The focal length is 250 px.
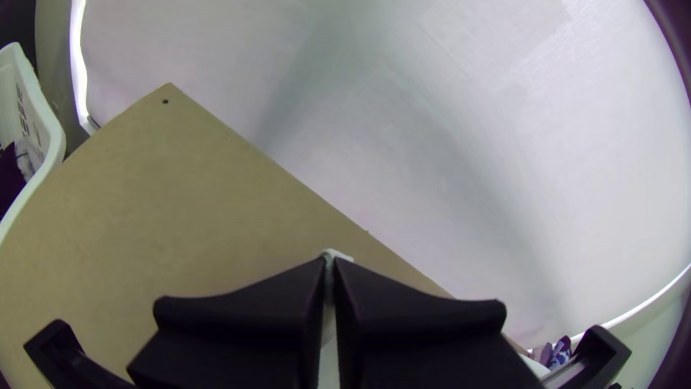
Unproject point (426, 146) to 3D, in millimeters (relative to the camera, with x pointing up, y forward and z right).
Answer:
(59, 262, 112)

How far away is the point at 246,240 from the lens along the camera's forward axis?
199 mm

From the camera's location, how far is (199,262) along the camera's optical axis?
0.17 m

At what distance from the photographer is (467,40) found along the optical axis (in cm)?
16.5

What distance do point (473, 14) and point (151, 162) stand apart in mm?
314

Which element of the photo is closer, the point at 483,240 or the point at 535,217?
the point at 535,217

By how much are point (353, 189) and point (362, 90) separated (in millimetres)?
143

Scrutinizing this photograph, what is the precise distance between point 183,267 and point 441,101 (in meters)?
0.28

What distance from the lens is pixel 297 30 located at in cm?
20.6

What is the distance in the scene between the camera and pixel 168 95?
8.40 inches

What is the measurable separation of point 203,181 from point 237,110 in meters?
0.14

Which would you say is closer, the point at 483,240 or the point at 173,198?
the point at 173,198

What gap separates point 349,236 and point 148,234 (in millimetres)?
197

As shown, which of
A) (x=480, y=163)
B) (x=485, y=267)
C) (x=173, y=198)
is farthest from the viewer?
(x=485, y=267)

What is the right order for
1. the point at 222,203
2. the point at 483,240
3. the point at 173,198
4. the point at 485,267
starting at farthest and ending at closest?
1. the point at 485,267
2. the point at 483,240
3. the point at 222,203
4. the point at 173,198

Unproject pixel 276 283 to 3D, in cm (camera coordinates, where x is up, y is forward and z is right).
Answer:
(-2.4, 6.6, -1.4)

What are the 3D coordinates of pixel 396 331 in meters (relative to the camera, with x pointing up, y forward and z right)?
(-0.023, 0.038, 0.012)

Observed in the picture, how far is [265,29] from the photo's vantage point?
0.688 feet

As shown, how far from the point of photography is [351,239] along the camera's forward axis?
265mm

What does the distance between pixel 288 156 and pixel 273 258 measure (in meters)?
0.17

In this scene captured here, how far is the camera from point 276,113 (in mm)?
288

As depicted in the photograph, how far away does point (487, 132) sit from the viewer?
22.2cm

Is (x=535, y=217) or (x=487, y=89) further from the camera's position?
(x=535, y=217)
